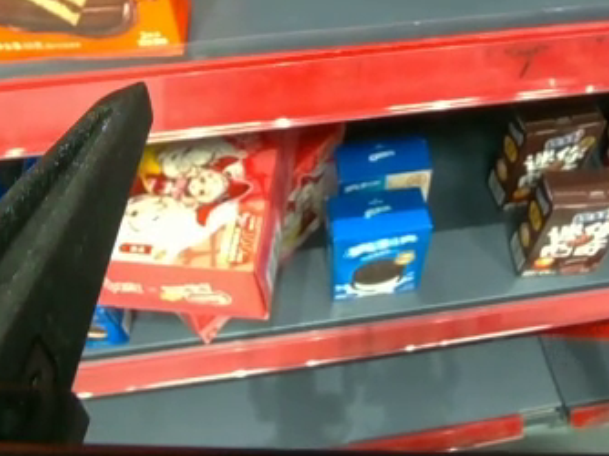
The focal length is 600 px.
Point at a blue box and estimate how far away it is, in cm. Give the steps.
Location: (380, 219)
Edges: (330, 248), (428, 239)
Span in pixels = √((428 - 330)² + (248 - 239)²) = 98 px
True span ≈ 9.7 cm
Distance = focal length × true span / span in pixels = 600 × 9.7 / 98 = 59.4 cm
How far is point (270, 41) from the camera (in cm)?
30.9
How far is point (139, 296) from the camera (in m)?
0.474
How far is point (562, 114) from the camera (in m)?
0.624
